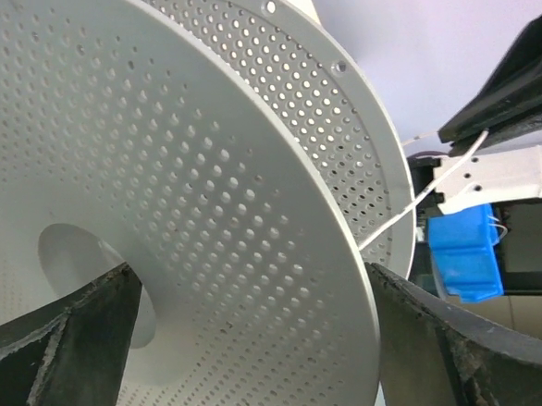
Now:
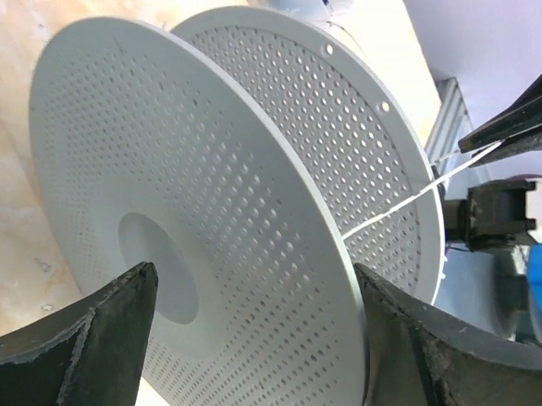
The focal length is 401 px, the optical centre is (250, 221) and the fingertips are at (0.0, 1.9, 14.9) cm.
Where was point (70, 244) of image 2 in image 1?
out of view
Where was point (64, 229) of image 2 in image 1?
out of view
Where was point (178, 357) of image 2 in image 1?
[135, 388]
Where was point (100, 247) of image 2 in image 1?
[16, 274]
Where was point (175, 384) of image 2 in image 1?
out of view
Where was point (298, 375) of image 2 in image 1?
[285, 398]
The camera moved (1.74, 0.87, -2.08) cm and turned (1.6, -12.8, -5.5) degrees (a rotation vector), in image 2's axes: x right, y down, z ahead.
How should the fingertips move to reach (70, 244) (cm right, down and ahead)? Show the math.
Match in image 1: out of view, so can't triangulate
Depth ≈ 22.8 cm
Right of the camera = (x − centre x) × depth ÷ focal length = (70 − 250) × 22.8 ÷ 401 = -10.2 cm
Down from the camera = (y − centre y) × depth ÷ focal length = (244 − 221) × 22.8 ÷ 401 = 1.3 cm
From the fingertips = (right, down, depth) − fingertips = (-10.2, 1.3, 22.8) − (0.0, 1.9, 14.9) = (-10.2, -0.6, 7.9) cm
Between the fingers? no
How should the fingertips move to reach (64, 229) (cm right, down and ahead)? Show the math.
Match in image 1: out of view, so can't triangulate
Depth ≈ 22.5 cm
Right of the camera = (x − centre x) × depth ÷ focal length = (64 − 250) × 22.5 ÷ 401 = -10.4 cm
Down from the camera = (y − centre y) × depth ÷ focal length = (229 − 221) × 22.5 ÷ 401 = 0.4 cm
From the fingertips = (right, down, depth) − fingertips = (-10.4, 0.4, 22.5) − (0.0, 1.9, 14.9) = (-10.4, -1.5, 7.6) cm
Between the fingers? no
